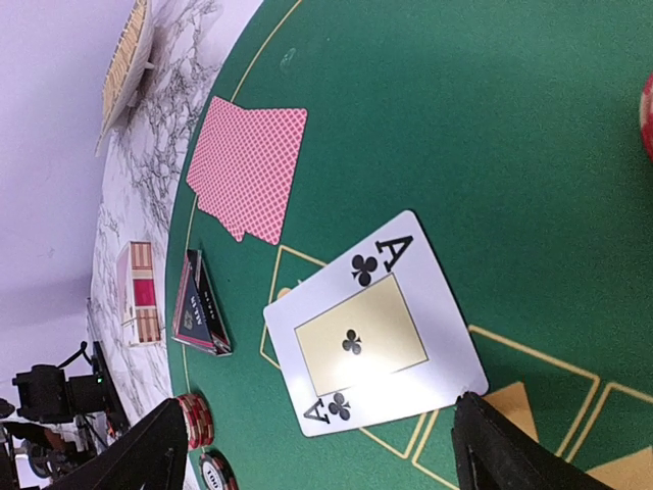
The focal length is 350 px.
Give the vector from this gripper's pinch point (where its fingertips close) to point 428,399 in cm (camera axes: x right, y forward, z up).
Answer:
(3.5, 0.9, 0.1)

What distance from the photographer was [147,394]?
0.31 metres

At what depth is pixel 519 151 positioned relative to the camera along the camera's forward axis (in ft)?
0.28

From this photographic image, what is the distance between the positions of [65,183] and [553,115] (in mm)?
655

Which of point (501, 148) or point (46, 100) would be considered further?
point (46, 100)

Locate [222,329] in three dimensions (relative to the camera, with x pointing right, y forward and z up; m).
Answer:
(-0.054, 0.190, -0.049)

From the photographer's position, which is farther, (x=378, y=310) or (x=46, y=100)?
(x=46, y=100)

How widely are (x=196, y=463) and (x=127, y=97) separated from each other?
1.245ft

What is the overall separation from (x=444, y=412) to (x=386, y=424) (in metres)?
0.02

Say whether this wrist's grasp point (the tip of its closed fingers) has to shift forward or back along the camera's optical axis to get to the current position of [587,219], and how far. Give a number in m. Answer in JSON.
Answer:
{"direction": "back", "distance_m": 0.021}

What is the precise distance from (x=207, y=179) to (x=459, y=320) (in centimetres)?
17.1

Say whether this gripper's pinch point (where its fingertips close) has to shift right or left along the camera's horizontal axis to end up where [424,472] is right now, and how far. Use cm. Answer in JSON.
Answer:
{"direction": "right", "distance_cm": 3.6}

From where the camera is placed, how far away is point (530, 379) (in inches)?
3.19

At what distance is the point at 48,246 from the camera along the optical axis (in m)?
0.52

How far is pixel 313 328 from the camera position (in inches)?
5.53

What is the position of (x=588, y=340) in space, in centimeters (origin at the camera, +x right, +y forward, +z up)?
(7.0, 7.0, -2.5)

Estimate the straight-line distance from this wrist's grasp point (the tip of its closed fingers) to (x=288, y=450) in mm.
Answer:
76

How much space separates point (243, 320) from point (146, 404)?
240mm

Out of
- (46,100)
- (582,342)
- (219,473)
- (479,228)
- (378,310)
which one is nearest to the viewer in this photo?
(582,342)

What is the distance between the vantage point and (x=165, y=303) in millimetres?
258

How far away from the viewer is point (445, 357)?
100 mm

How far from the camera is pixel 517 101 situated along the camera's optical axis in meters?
0.09

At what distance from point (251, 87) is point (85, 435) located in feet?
4.90

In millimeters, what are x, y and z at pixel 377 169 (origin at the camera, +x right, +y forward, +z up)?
(21, 122, 26)

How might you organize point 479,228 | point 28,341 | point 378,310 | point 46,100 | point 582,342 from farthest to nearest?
point 28,341 → point 46,100 → point 378,310 → point 479,228 → point 582,342

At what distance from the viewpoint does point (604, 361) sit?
0.07 meters

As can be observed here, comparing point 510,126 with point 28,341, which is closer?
point 510,126
